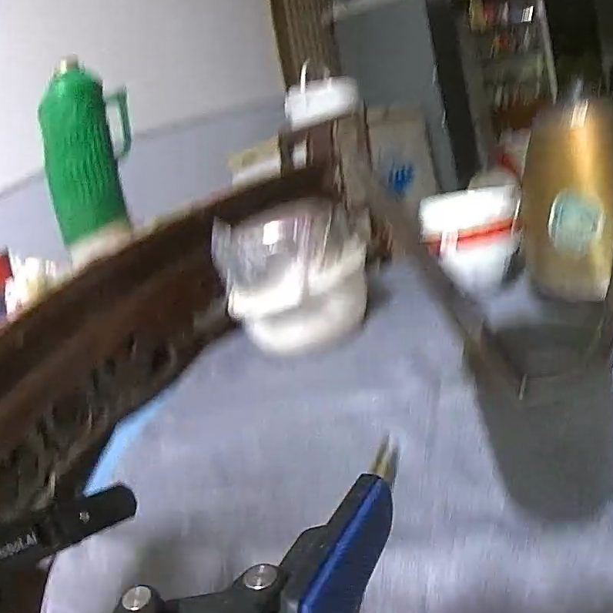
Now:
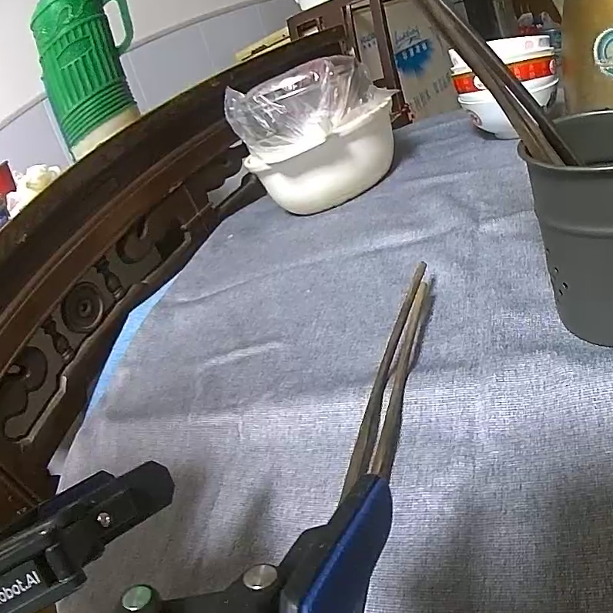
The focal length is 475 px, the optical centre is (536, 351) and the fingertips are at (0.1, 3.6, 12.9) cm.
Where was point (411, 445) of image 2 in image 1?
[373, 602]
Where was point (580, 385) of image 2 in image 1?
[517, 562]
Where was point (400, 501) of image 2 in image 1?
out of view
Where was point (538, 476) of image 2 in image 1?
out of view
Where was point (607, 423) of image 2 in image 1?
[538, 601]
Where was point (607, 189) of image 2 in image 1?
[538, 395]
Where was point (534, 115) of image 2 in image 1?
[478, 325]
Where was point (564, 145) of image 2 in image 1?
[503, 347]
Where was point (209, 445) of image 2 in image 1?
[196, 575]
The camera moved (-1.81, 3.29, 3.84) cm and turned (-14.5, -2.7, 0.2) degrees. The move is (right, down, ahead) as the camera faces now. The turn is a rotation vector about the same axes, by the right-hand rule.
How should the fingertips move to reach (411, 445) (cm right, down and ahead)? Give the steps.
Match in image 1: (373, 602)
Lens distortion: too large to triangulate
Estimated depth ≈ 21.5 cm
Right of the camera ≈ -5.9 cm
Down from the camera ≈ 4.4 cm
From the fingertips = (right, down, depth) − fingertips = (-5.9, 4.4, 21.5) − (0.1, 3.6, 12.9) = (-6.0, 0.8, 8.6) cm
Would closing now pinch that exact spot? no
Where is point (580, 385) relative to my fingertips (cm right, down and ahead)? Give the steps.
Match in image 1: (517, 562)
Lens distortion: too large to triangulate
Estimated depth ≈ 22.0 cm
Right of the camera = (x − centre x) × depth / focal length = (580 − 536) × 22.0 / 475 = 2.0 cm
Down from the camera = (y − centre y) × depth / focal length = (385 − 351) × 22.0 / 475 = 1.6 cm
From the fingertips = (right, down, depth) − fingertips = (2.0, 1.6, 22.0) − (0.1, 3.6, 12.9) = (1.9, -2.0, 9.1) cm
Would closing now pinch that exact spot? no
